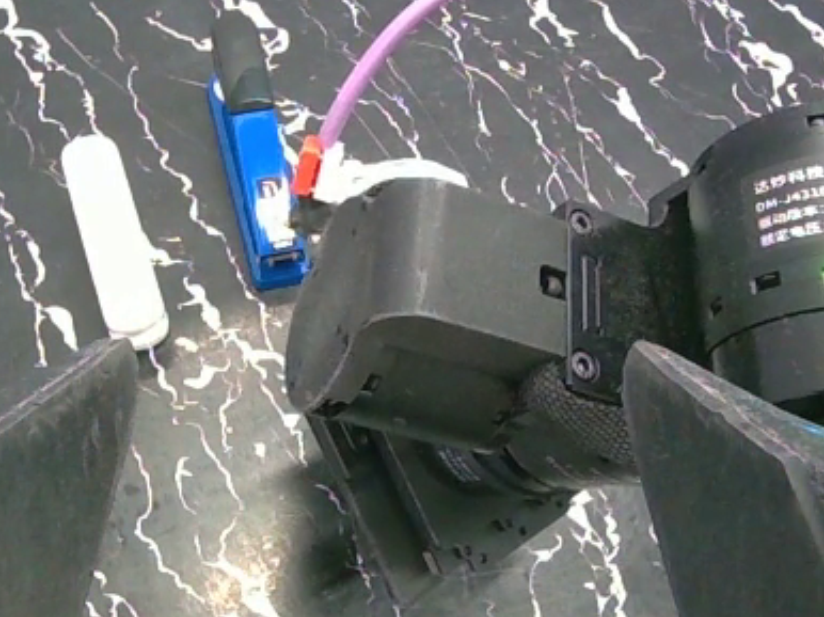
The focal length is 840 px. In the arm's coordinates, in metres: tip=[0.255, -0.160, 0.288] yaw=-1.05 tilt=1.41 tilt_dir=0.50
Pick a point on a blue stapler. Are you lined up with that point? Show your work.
Blue stapler: at (257, 180)
Going straight down, the gripper lands at: (301, 599)
Gap right in the picture ~ -0.037 m
Gap up in the picture ~ 0.199 m
Picture right, in the arm's axes = (cos(yaw), sin(yaw)) = (cos(-1.05), sin(-1.05)) = (0.498, -0.867)
Picture up, in the arm's axes = (-sin(yaw), cos(yaw)) = (0.867, 0.498)
Move = gap right * picture right + gap up * picture up = -0.037 * (0.498, -0.867) + 0.199 * (0.867, 0.498) = (0.154, 0.131) m
New position = tip + move = (0.255, -0.160) + (0.154, 0.131) = (0.409, -0.029) m
Length of the move = sqrt(0.154**2 + 0.131**2) = 0.202 m
Lined up (within 0.02 m)? 0.202 >= 0.02, so no
